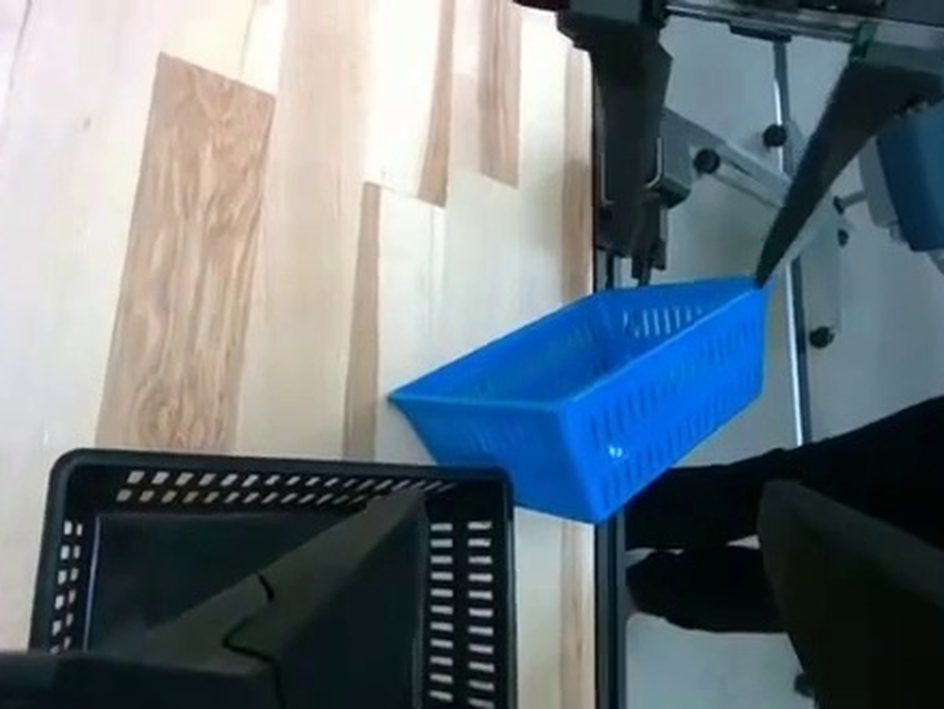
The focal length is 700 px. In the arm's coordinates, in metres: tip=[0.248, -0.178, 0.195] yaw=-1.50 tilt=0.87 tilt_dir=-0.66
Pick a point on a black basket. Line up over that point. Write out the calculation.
Black basket: pixel (164, 494)
Where the gripper would land: (231, 552)
Gap right in the image: about -0.029 m
Gap up in the image: about 0.018 m
Image right, in the arm's axes = (cos(yaw), sin(yaw)) = (cos(-1.50), sin(-1.50)) = (0.071, -0.997)
Image up, in the arm's axes = (-sin(yaw), cos(yaw)) = (0.997, 0.071)
Move = gap right * image right + gap up * image up = -0.029 * (0.071, -0.997) + 0.018 * (0.997, 0.071) = (0.016, 0.030) m
New position = tip + move = (0.248, -0.178) + (0.016, 0.030) = (0.264, -0.148) m
Length of the move = sqrt(0.016^2 + 0.030^2) = 0.034 m
Lined up before the move (within 0.02 m)? 0.034 >= 0.02, so no
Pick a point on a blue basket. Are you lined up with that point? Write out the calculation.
Blue basket: pixel (580, 401)
Where the gripper would land: (231, 552)
Gap right in the image: about 0.084 m
Gap up in the image: about 0.050 m
Image right, in the arm's axes = (cos(yaw), sin(yaw)) = (cos(-1.50), sin(-1.50)) = (0.071, -0.997)
Image up, in the arm's axes = (-sin(yaw), cos(yaw)) = (0.997, 0.071)
Move = gap right * image right + gap up * image up = 0.084 * (0.071, -0.997) + 0.050 * (0.997, 0.071) = (0.056, -0.080) m
New position = tip + move = (0.248, -0.178) + (0.056, -0.080) = (0.304, -0.258) m
Length of the move = sqrt(0.056^2 + (-0.080)^2) = 0.098 m
Lined up (within 0.02 m)? 0.098 >= 0.02, so no
